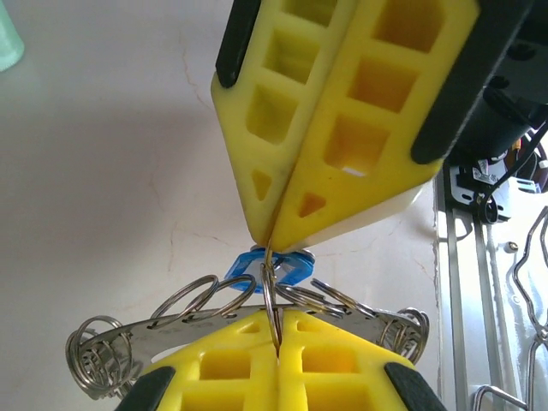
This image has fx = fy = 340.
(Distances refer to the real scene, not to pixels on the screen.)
Q: I'm wondering how far the point at <454, 250> is from the point at <18, 176>.
A: 385 millimeters
Q: If you measured from the camera, would the point at <454, 250> or the point at <294, 227> be closer?
A: the point at <294, 227>
Q: How far into the scene is the point at <146, 163>, counting from the camera?
A: 302 millimeters
Q: How far away does the point at <309, 151> sit from the point where this was shot?
A: 68 millimeters
Q: Distance from the point at <294, 227> to the point at <484, 198>?
A: 343 millimeters
Q: Which of the two, the point at <18, 176> or the point at <484, 198>, is further from the camera?
A: the point at <484, 198>
